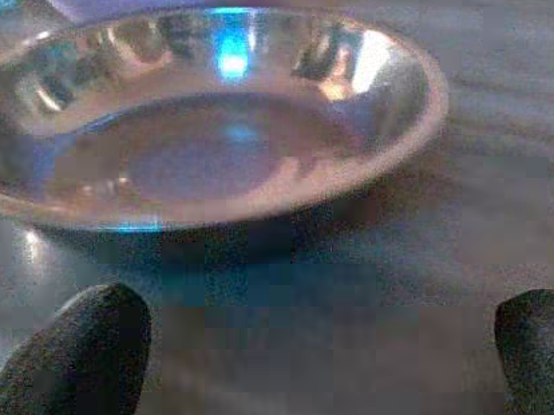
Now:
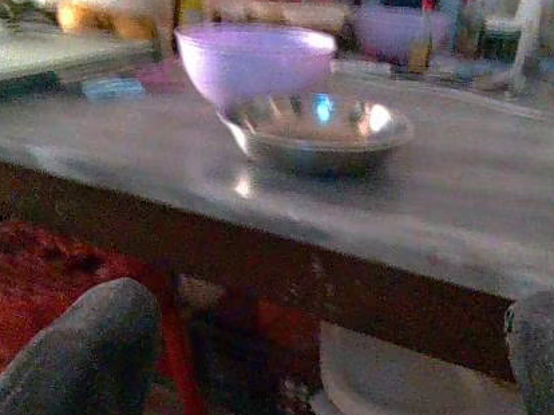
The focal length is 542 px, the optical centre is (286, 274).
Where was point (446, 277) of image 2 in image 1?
out of view
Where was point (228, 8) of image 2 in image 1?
out of view
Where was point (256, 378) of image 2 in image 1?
hidden
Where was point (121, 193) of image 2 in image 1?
out of view
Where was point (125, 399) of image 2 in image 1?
on the gripper
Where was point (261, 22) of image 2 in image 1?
out of view
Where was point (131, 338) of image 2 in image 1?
on the gripper
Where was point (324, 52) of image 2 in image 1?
out of view
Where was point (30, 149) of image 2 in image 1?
out of view
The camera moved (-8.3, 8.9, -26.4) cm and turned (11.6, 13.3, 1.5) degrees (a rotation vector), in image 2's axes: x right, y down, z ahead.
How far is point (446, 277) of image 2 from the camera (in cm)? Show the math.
In image 1: out of view, so can't triangulate
Depth by eye ≈ 30.1 cm
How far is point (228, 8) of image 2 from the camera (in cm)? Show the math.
In image 1: out of view, so can't triangulate
Depth by eye ≈ 73.9 cm
